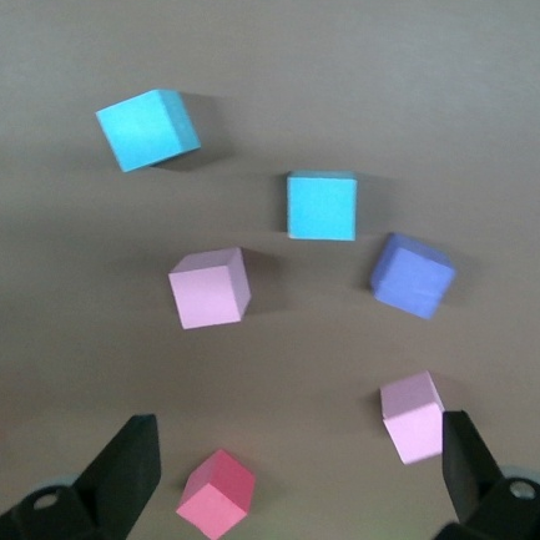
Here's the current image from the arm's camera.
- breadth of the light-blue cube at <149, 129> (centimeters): 8
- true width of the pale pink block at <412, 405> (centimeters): 6
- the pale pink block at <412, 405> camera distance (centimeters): 51
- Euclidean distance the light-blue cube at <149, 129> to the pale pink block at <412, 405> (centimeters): 38
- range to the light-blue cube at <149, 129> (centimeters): 43
